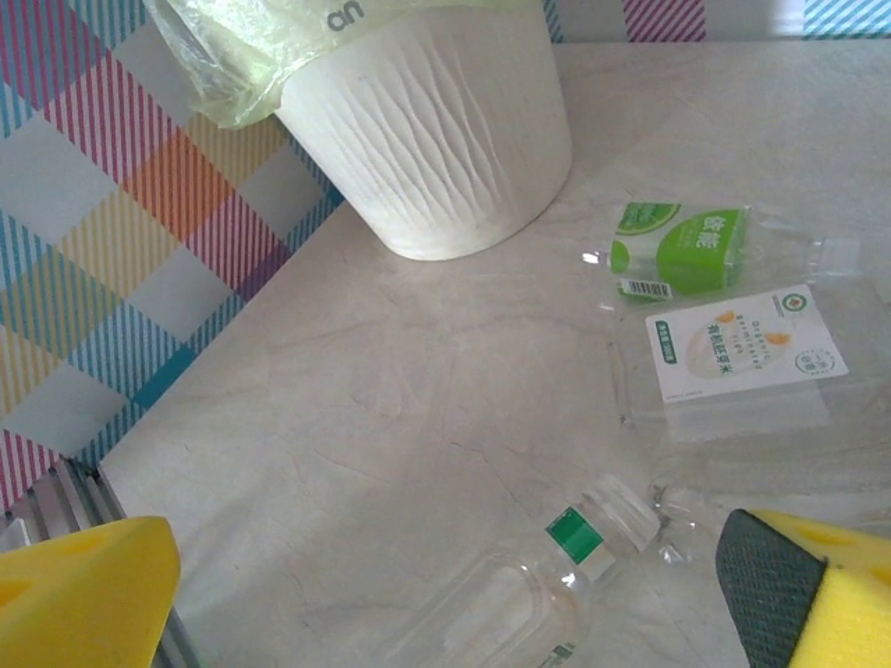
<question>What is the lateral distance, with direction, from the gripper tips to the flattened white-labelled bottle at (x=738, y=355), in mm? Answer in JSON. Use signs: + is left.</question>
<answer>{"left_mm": -159}</answer>
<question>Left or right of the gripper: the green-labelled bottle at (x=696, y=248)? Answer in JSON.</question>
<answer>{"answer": "right"}</answer>
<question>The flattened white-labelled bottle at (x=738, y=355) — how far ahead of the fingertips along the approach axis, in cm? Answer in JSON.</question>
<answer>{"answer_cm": 19.1}</answer>
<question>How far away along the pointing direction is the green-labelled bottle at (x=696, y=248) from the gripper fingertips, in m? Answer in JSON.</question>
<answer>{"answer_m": 0.262}</answer>
